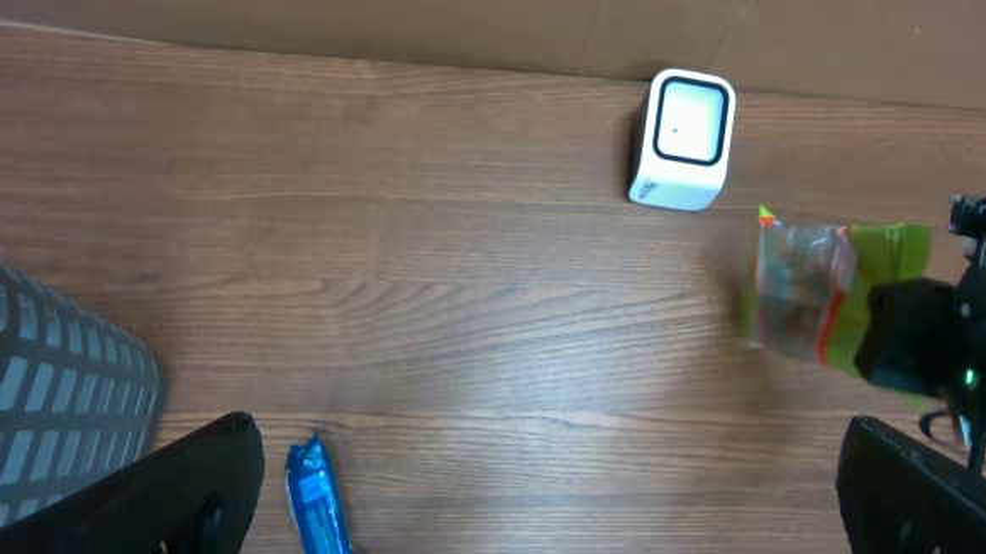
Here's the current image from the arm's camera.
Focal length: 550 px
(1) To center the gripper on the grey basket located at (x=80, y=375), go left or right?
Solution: Left.
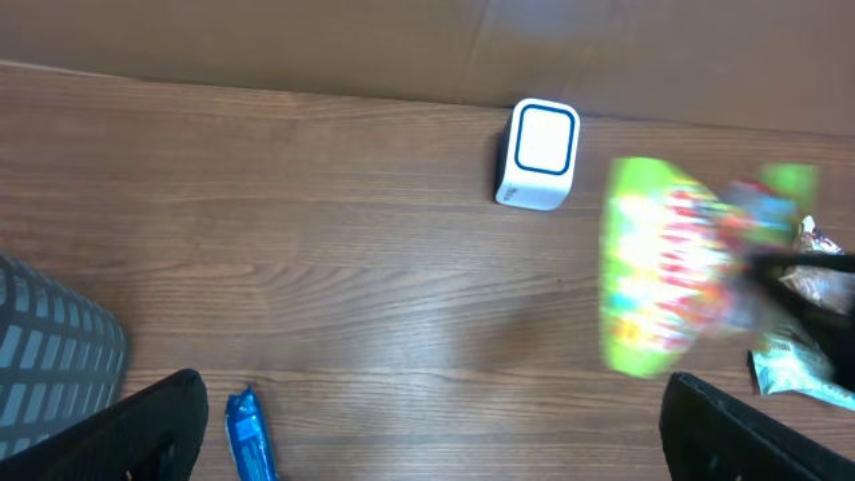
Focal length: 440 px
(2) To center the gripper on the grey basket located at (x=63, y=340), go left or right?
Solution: Left.
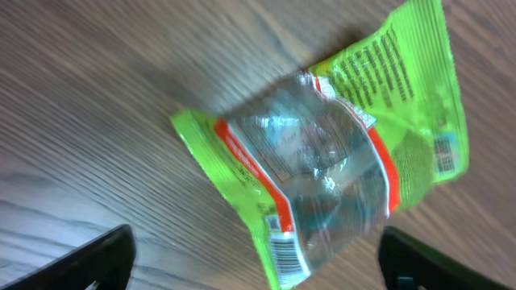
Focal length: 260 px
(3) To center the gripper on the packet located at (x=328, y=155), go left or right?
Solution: Right.
